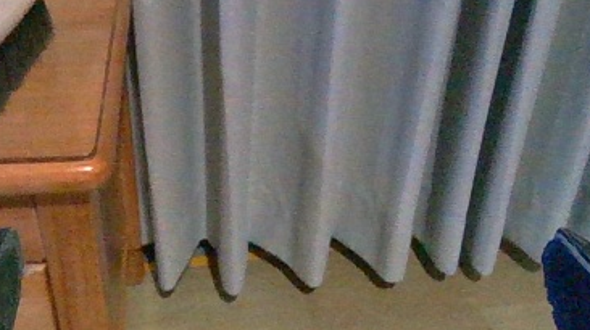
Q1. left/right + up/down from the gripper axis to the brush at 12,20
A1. 17 cm to the left, then 11 cm down

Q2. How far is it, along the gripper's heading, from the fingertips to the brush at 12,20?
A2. 36 cm

